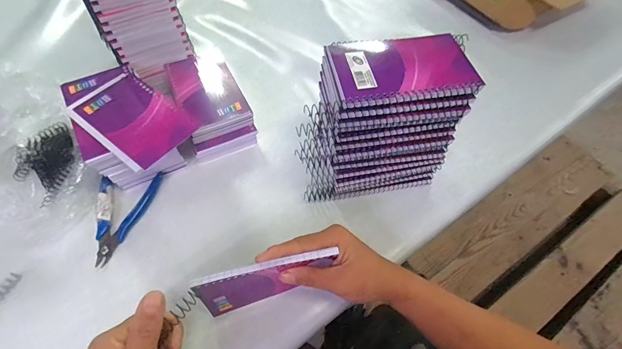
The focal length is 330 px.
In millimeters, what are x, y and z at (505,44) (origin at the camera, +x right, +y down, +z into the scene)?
(359, -240, 599)

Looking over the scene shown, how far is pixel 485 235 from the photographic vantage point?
41.59 inches

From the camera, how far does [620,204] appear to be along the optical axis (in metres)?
1.140

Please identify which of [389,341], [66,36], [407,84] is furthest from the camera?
[66,36]

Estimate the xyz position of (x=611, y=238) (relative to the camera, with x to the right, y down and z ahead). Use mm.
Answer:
(971, 206, 1052)

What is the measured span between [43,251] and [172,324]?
0.208m

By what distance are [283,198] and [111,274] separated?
7.90 inches

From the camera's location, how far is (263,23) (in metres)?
0.584

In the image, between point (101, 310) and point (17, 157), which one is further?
point (17, 157)

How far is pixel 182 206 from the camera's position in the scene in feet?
1.275

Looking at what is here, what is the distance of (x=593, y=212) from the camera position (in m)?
1.110

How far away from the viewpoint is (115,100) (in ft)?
1.242

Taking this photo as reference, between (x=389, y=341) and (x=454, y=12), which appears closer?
(x=389, y=341)

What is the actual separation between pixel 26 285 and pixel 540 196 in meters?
1.341

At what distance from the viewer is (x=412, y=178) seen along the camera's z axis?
1.313ft

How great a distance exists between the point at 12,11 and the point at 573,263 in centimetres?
152.5

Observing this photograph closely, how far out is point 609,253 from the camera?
1.018 metres

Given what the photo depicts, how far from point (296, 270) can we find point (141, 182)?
22.9 centimetres

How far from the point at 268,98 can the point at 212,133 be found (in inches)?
4.74

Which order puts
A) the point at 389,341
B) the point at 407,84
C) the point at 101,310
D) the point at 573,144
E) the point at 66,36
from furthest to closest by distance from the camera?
the point at 573,144 > the point at 66,36 > the point at 389,341 > the point at 101,310 > the point at 407,84

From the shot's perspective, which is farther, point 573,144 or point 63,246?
point 573,144

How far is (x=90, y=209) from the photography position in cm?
37.3

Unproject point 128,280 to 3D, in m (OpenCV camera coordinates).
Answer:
(-0.193, 0.112, 0.344)
